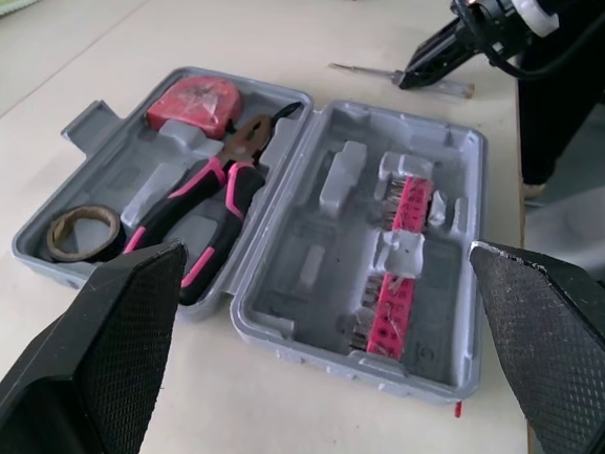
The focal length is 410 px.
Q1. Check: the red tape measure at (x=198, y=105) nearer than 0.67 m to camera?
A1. Yes

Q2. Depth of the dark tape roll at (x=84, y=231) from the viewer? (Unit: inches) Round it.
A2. 9 in

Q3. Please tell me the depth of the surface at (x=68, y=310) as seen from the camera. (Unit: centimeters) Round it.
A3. 7 cm

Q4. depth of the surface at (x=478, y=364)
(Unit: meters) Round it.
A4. 0.19 m

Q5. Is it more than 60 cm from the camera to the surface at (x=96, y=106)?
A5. No

